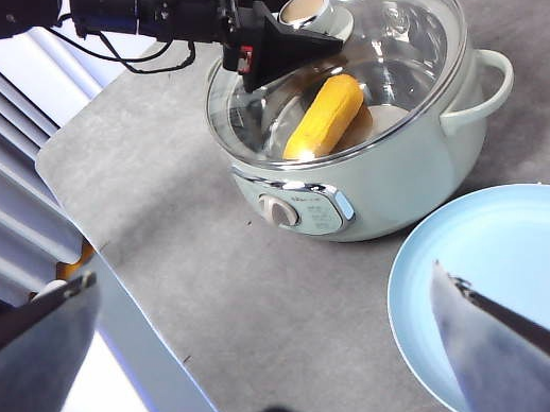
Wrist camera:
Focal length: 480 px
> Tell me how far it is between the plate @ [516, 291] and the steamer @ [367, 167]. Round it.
approx 6 inches
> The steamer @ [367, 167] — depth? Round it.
About 14 inches.
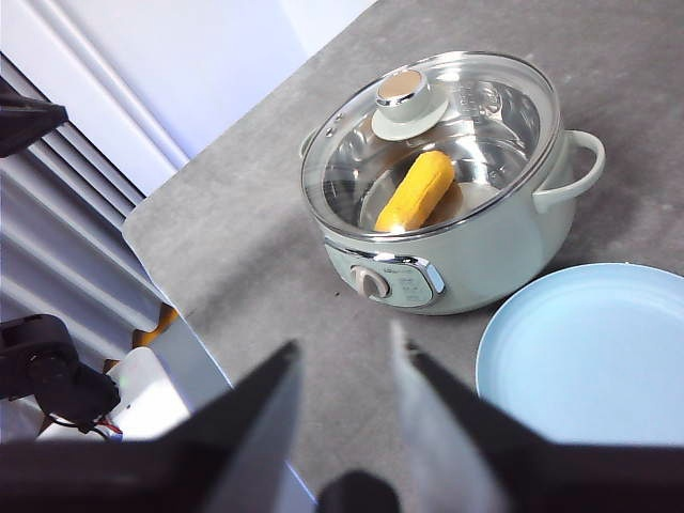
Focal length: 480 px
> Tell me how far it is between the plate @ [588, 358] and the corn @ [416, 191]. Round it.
approx 8 inches
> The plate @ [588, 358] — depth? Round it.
About 15 inches.
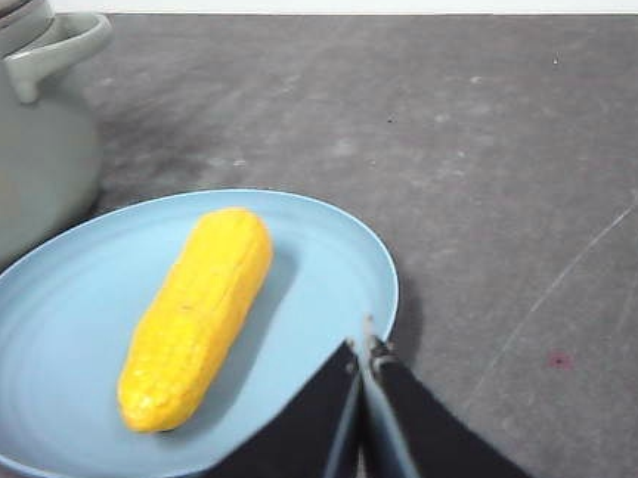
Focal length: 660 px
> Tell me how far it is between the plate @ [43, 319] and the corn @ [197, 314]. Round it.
approx 4 inches
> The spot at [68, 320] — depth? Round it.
About 13 inches.
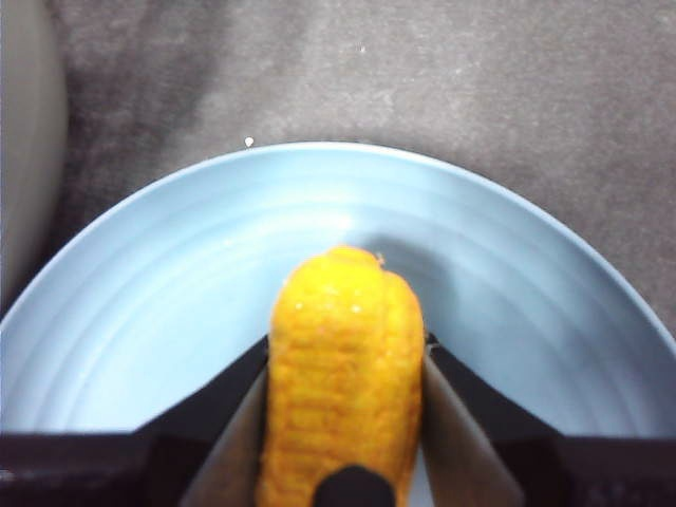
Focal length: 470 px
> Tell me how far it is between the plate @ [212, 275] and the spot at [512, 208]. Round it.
approx 4 inches
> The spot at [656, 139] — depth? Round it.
About 6 inches.
